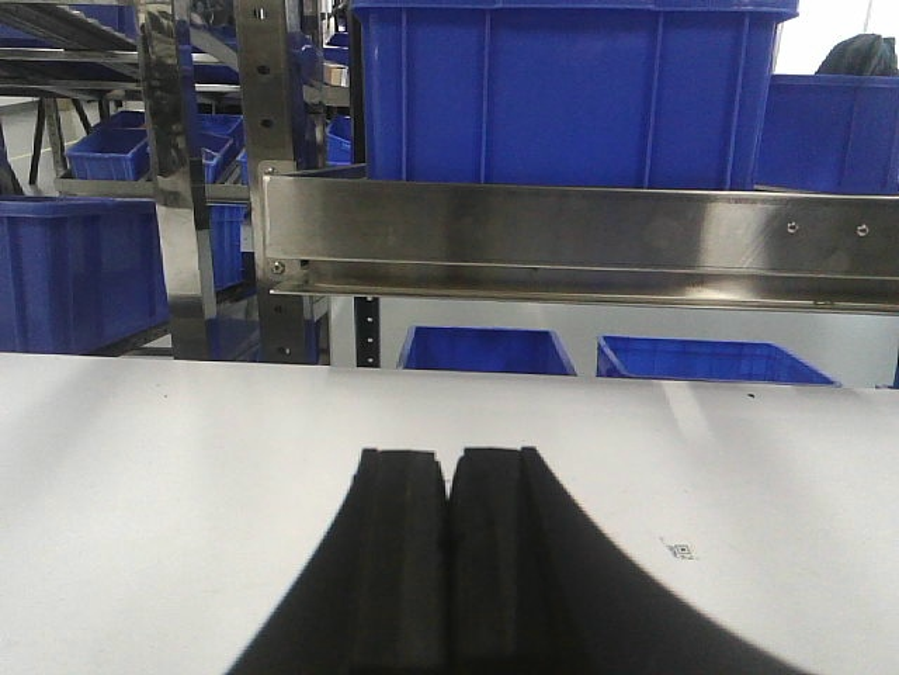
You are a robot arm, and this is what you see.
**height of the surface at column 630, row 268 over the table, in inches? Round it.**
5 inches.

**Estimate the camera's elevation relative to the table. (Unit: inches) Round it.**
12 inches.

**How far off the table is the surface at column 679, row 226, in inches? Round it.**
6 inches.

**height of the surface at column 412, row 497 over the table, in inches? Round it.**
9 inches.

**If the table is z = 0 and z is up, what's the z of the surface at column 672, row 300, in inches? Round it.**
3 inches.

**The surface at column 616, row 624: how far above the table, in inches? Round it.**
10 inches.

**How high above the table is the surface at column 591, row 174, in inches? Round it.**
7 inches.

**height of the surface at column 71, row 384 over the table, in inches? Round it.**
0 inches.

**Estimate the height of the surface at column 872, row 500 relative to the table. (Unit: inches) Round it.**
0 inches.

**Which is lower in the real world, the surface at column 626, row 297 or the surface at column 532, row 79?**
The surface at column 626, row 297.

